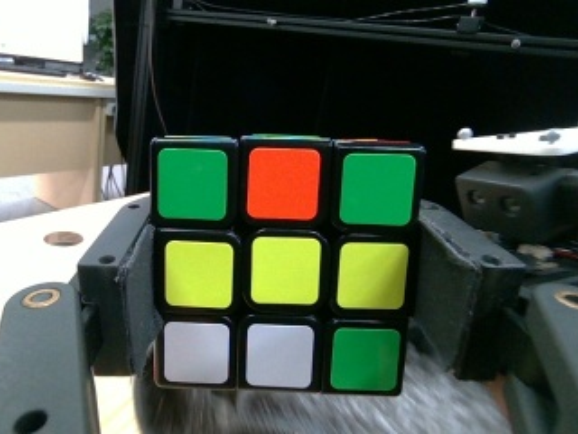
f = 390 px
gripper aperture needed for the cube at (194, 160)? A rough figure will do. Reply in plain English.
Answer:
Somewhere near 2cm.
